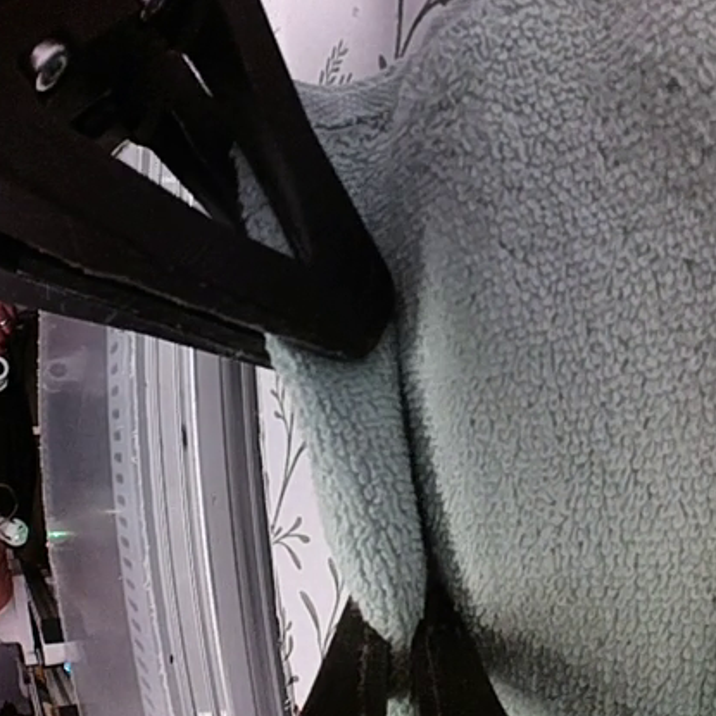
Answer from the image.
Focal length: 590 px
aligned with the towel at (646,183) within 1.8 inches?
No

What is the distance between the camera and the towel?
Approximately 2.5 inches

